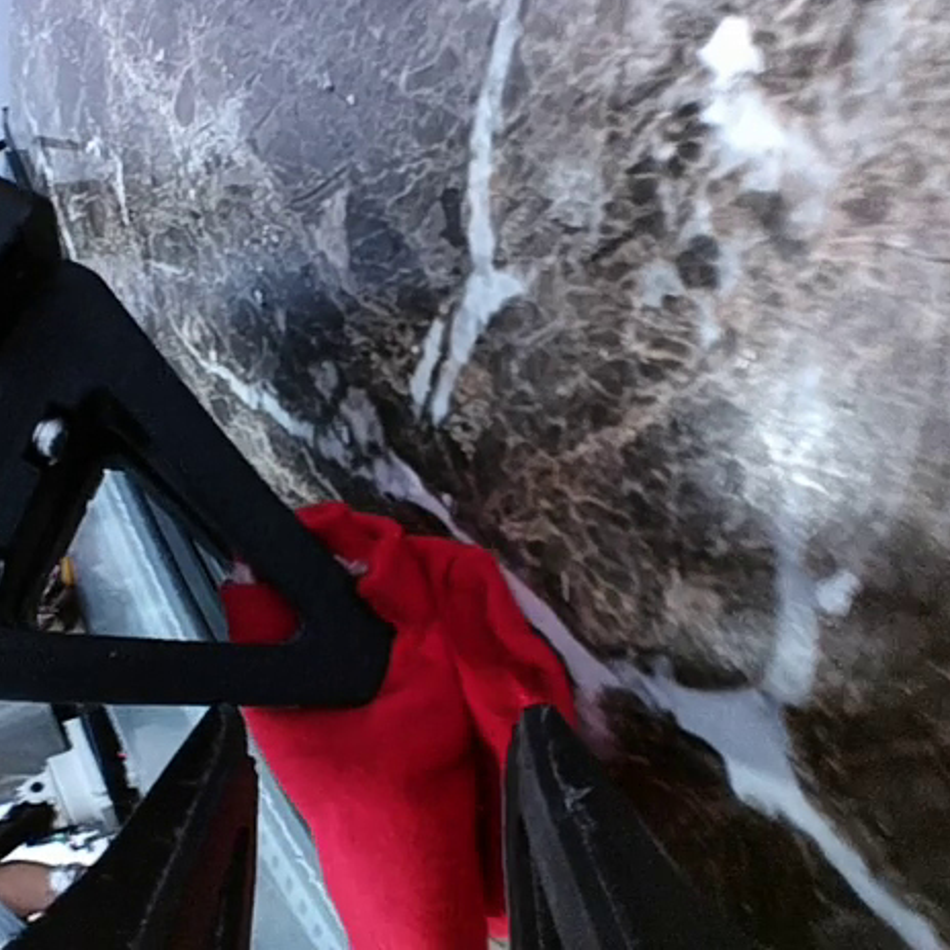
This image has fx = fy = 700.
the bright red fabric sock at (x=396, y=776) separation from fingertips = 3cm
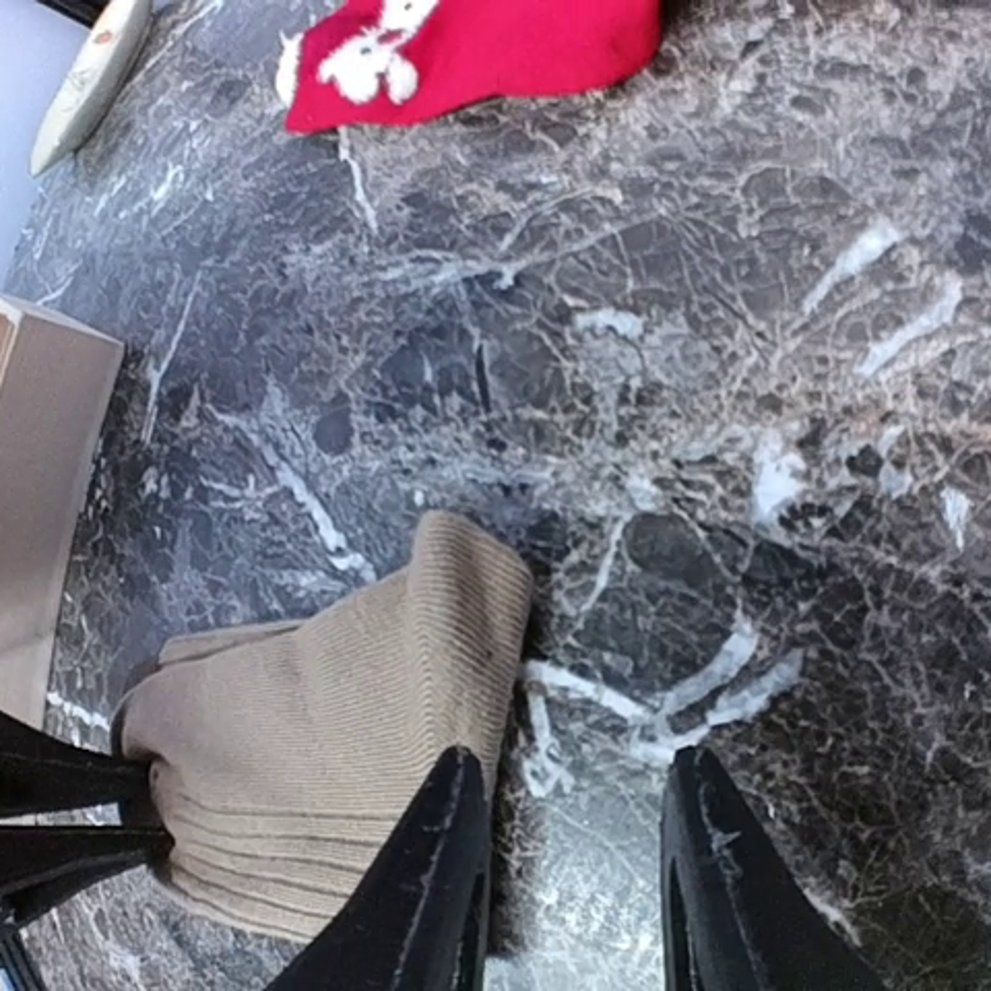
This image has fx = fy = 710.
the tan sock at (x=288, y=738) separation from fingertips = 11cm
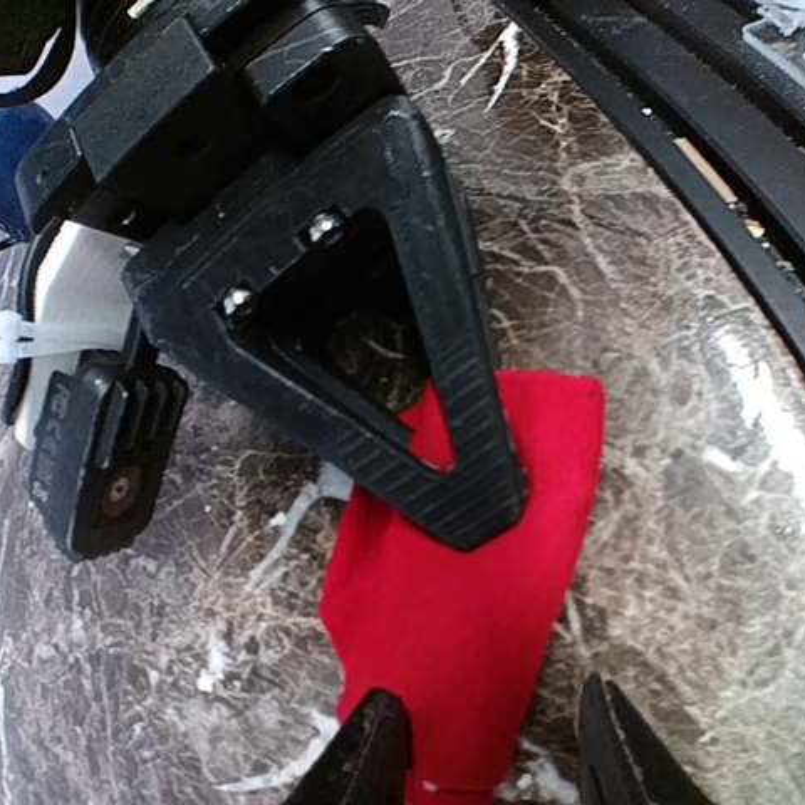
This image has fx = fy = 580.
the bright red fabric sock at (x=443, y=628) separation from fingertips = 2cm
